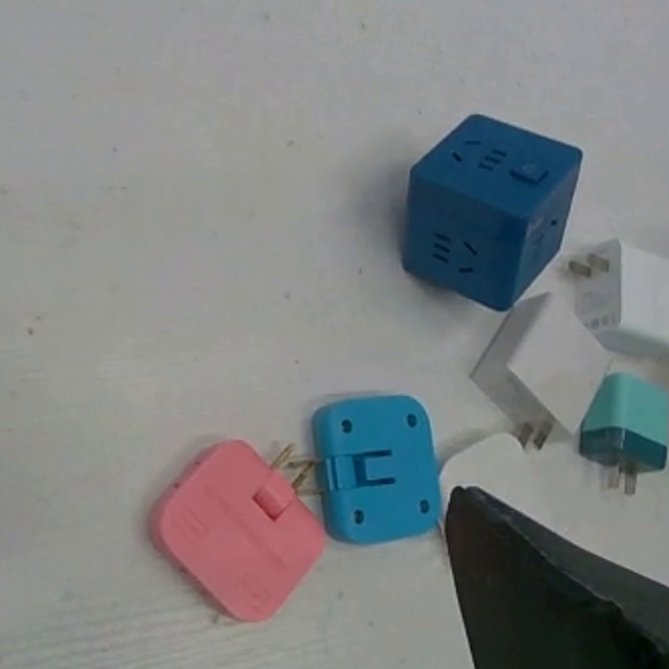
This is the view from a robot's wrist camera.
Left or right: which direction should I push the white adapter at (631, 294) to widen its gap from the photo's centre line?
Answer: right
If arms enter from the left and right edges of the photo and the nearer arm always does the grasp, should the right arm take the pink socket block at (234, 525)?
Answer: no
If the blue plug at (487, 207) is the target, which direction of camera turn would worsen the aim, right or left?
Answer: left
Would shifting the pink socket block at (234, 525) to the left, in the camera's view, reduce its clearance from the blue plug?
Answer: no
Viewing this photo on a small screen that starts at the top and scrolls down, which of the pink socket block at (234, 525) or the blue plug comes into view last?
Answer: the pink socket block
